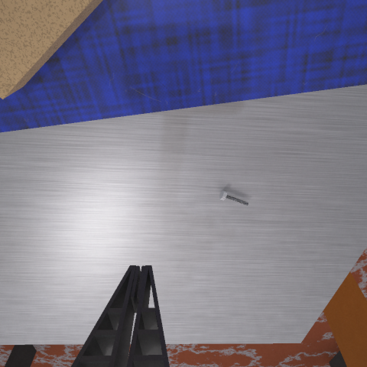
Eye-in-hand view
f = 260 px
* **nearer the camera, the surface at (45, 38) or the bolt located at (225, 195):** the surface at (45, 38)
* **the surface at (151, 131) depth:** 0.18 metres
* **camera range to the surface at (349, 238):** 0.25 metres
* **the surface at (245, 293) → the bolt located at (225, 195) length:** 0.15 metres
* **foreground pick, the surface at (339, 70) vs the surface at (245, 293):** the surface at (339, 70)
